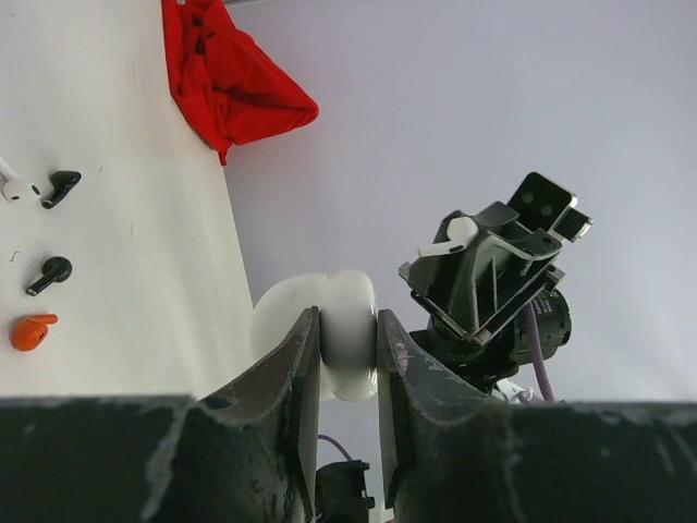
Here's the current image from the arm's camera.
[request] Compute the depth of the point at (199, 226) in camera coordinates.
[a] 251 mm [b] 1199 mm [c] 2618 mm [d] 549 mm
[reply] [d] 549 mm
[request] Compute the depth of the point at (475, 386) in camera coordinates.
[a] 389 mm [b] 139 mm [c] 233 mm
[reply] [a] 389 mm
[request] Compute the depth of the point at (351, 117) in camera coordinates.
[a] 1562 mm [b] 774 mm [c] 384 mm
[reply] [b] 774 mm
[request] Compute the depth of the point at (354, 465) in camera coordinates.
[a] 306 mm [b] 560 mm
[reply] [b] 560 mm
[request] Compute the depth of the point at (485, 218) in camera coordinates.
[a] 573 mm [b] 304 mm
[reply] [b] 304 mm
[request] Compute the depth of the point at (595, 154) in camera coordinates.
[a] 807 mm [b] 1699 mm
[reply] [a] 807 mm
